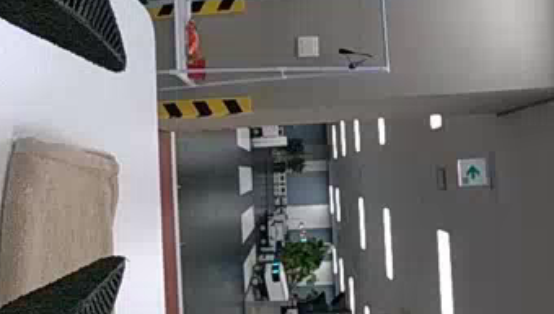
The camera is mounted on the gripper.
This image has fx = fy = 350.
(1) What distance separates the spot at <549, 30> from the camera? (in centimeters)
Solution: approx. 206.3 centimeters
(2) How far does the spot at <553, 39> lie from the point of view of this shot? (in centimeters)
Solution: approx. 205.8 centimeters
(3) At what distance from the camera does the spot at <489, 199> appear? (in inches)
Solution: approx. 119.5 inches
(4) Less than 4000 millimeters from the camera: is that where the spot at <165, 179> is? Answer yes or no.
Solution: yes
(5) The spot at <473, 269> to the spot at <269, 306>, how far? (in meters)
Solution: approx. 4.080 meters
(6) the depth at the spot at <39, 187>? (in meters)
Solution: approx. 0.302 meters
